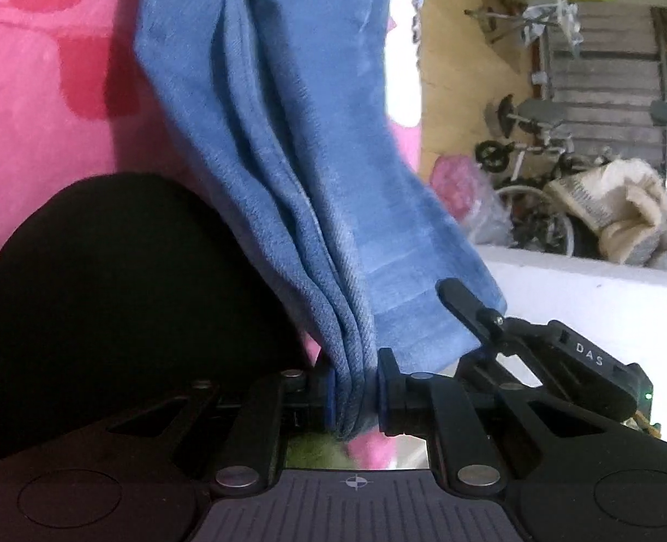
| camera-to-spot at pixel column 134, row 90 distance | 16.2 cm. |
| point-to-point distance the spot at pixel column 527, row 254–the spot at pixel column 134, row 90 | 134.1 cm. |
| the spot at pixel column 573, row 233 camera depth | 134.4 cm. |
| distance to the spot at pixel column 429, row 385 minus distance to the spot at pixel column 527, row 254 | -117.9 cm. |
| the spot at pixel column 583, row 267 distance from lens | 111.5 cm. |
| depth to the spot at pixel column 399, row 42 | 31.4 cm. |
